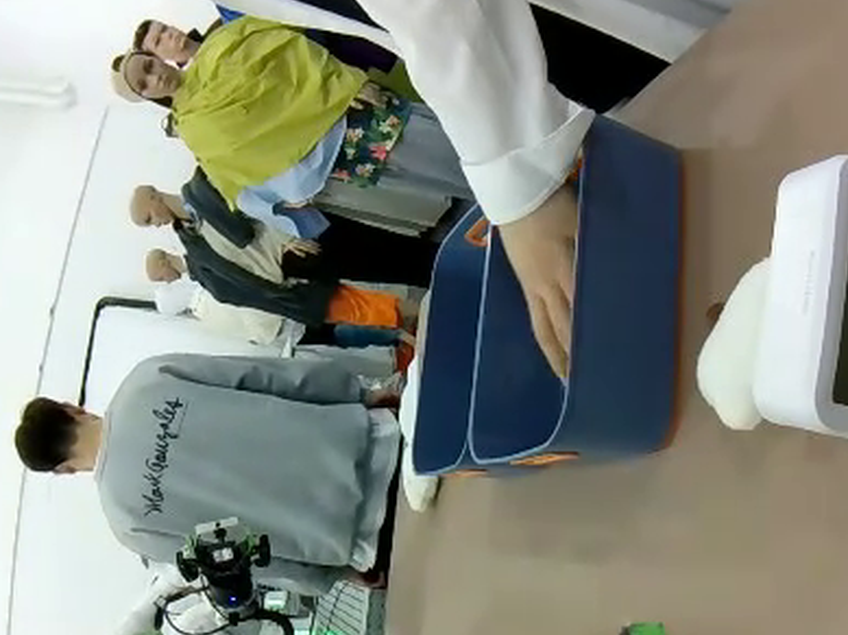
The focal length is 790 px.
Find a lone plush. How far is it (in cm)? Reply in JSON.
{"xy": [740, 356], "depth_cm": 40.2}
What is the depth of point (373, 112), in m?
2.157
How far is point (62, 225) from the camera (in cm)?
471.0
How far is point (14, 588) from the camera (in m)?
4.412
